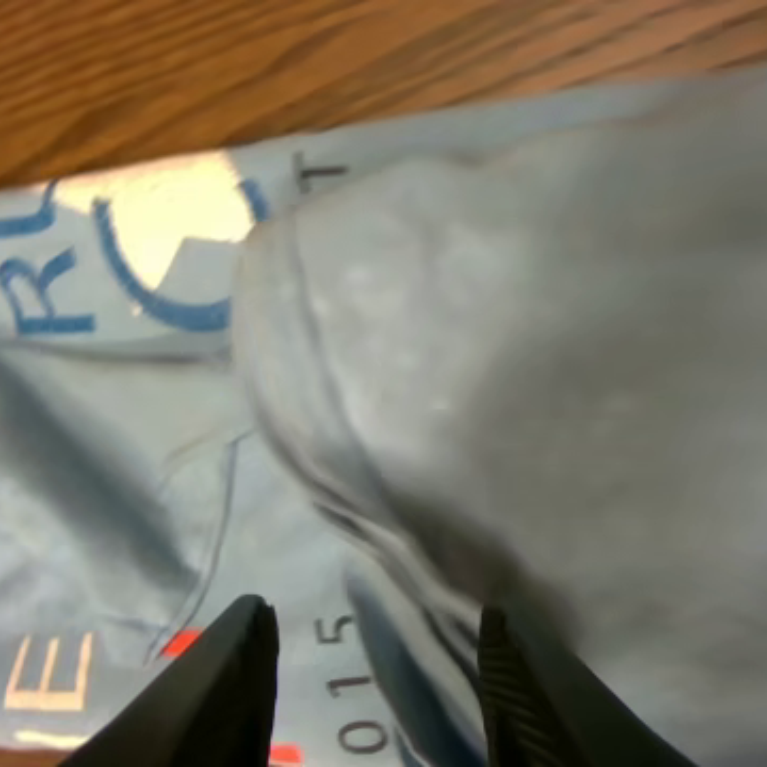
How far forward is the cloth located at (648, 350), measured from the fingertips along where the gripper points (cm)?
8.0
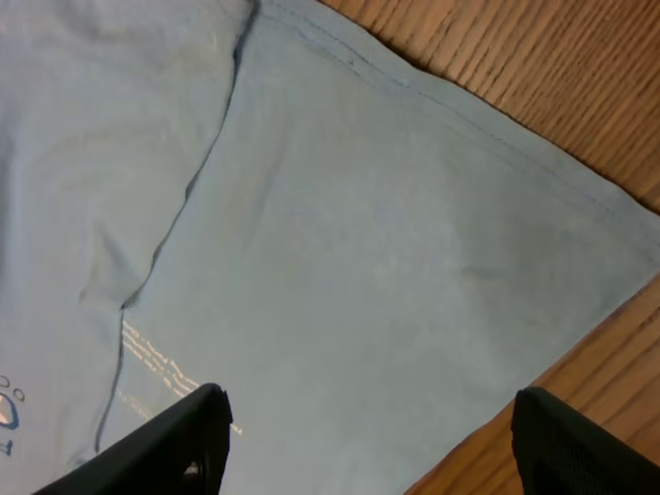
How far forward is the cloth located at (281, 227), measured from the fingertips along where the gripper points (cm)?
14.5
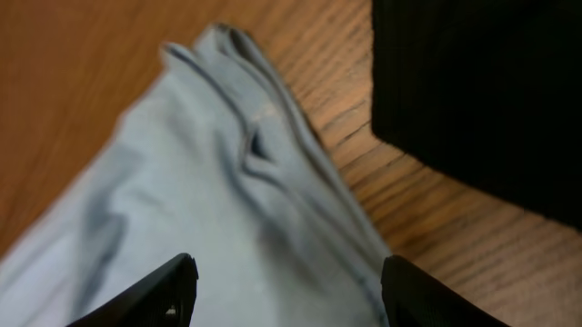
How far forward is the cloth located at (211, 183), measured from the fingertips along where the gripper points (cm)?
6.4
